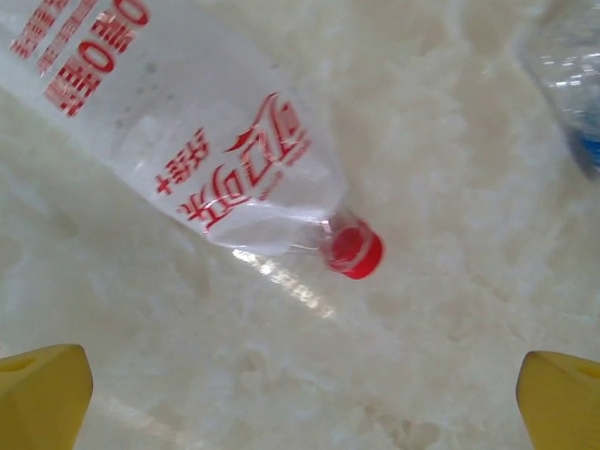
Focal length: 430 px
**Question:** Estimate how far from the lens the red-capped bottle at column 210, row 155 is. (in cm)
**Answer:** About 16.5 centimeters.

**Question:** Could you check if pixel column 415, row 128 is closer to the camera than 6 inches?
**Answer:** No.

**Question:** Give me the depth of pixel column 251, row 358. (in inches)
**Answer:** About 9.7 inches.

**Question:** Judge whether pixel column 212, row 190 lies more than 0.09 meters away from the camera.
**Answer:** Yes.

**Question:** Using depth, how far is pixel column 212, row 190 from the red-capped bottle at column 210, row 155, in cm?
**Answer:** About 1.5 centimeters.

